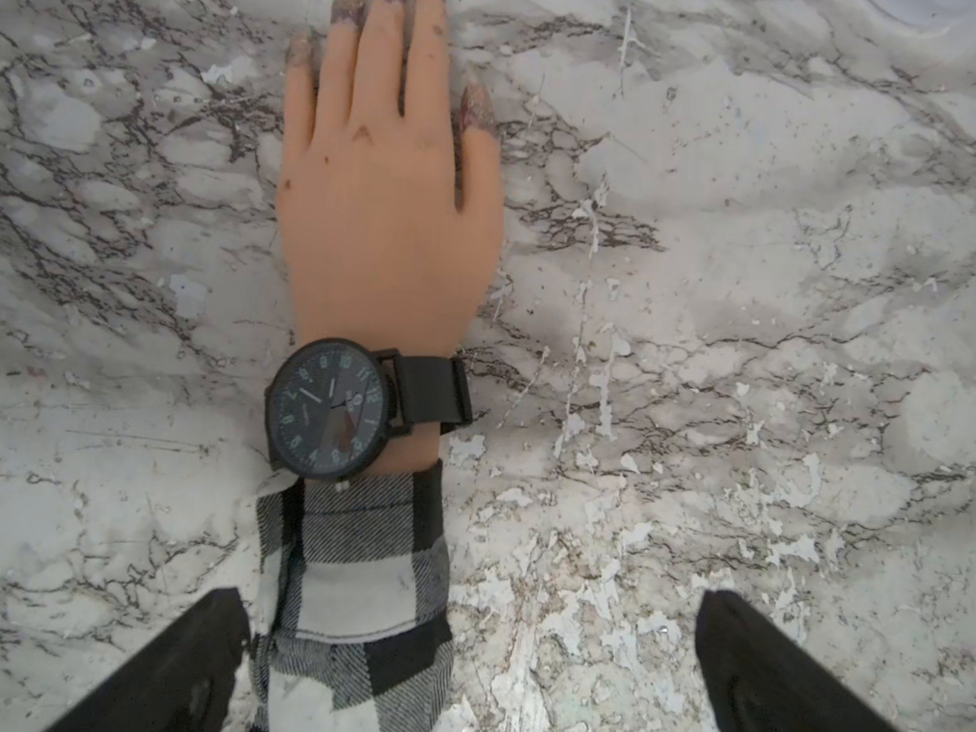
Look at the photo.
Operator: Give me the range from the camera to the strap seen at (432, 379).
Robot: 0.154 m
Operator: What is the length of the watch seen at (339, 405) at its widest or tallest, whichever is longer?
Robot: 0.066 m
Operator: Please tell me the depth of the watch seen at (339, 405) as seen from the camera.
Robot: 0.141 m
